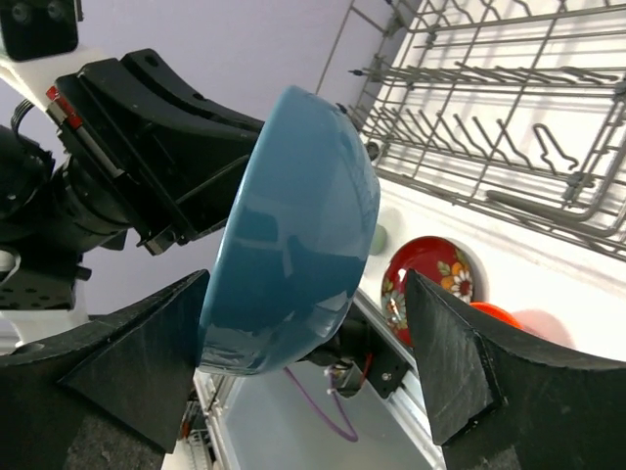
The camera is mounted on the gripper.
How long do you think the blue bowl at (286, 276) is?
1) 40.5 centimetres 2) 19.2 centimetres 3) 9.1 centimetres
3)
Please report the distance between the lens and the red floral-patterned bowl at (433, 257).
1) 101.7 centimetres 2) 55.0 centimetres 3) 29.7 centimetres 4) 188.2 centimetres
2)
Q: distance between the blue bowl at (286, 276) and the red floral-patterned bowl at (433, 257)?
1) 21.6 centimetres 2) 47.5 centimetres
2)
